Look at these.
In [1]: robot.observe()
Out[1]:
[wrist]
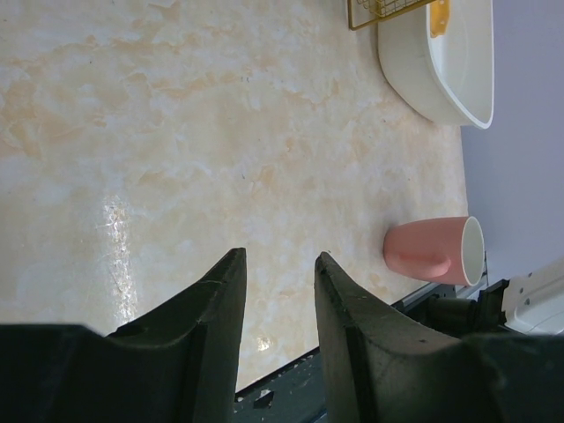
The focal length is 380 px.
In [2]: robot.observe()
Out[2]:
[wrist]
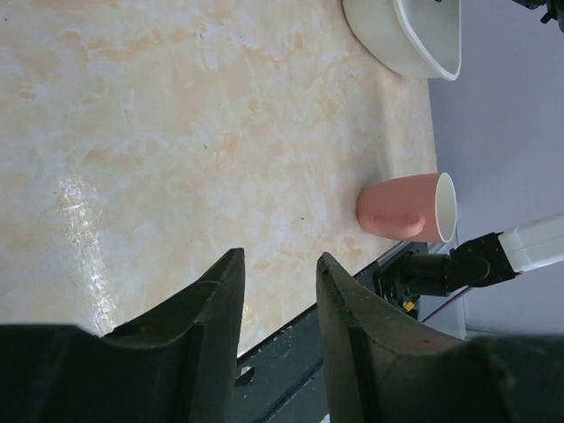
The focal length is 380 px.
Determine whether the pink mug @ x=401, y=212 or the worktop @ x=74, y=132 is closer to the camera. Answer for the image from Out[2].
Looks like the worktop.

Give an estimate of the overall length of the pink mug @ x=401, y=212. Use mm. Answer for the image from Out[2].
Around 122mm, longest side.

